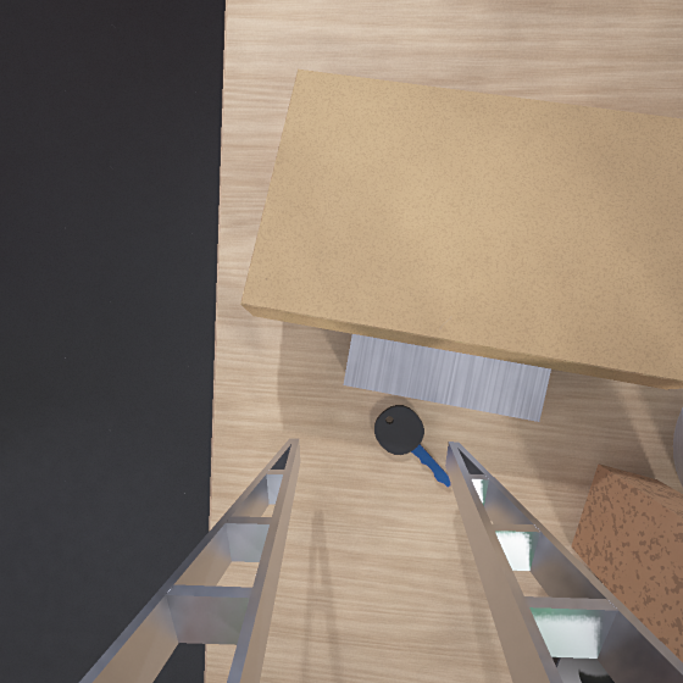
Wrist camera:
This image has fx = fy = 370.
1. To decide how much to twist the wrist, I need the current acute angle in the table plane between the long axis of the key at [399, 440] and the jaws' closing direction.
47 degrees
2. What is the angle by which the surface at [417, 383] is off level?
0 degrees
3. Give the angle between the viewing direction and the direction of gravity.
6 degrees
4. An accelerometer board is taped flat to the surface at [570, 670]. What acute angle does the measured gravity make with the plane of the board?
90 degrees
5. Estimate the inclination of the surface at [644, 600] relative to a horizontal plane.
90 degrees
